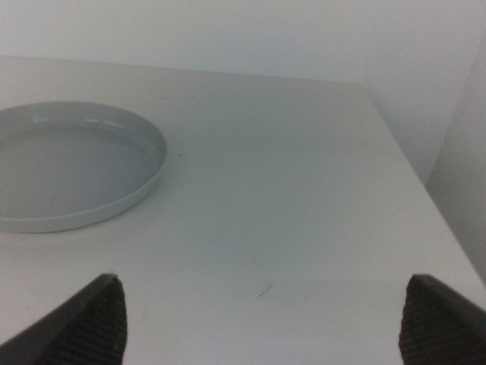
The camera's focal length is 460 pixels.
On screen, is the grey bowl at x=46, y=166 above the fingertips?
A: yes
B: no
A
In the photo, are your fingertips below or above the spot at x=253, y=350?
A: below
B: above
B
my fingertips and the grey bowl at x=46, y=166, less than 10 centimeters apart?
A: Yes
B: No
B
